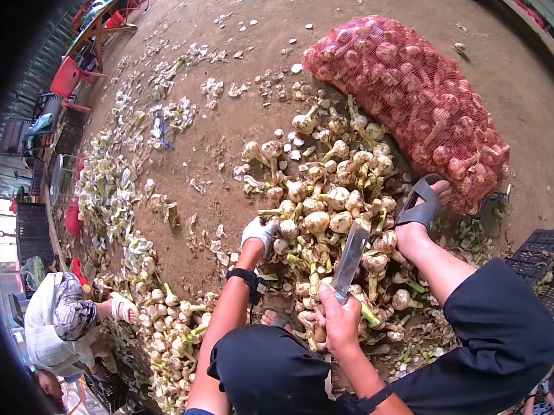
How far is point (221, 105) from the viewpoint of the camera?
0.74 metres

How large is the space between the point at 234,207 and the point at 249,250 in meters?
0.24

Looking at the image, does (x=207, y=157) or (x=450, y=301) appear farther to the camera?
(x=207, y=157)

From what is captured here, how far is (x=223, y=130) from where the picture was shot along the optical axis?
723mm

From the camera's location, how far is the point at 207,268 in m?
0.71

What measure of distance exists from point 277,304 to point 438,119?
711 millimetres

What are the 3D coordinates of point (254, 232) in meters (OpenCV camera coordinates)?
(-0.058, 0.064, 0.548)

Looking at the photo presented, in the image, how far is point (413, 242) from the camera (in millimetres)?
431

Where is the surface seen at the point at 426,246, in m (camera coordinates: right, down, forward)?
(0.340, 0.090, 0.396)

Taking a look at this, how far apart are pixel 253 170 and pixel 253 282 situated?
367mm

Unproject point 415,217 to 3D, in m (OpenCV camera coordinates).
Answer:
(0.353, 0.025, 0.466)

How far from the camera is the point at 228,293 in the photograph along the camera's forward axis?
397mm

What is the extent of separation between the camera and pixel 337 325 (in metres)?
0.30

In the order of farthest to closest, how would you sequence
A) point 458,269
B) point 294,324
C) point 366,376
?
point 294,324, point 458,269, point 366,376

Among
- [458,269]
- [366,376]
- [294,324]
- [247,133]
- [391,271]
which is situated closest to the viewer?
[366,376]

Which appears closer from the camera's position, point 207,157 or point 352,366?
point 352,366

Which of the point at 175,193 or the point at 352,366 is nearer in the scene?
the point at 352,366

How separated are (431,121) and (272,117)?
0.50m

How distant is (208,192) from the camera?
720mm

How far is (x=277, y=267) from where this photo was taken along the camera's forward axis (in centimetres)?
63.3

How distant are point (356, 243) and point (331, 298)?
104mm

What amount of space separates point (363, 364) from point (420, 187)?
0.46 metres

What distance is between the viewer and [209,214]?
714 millimetres
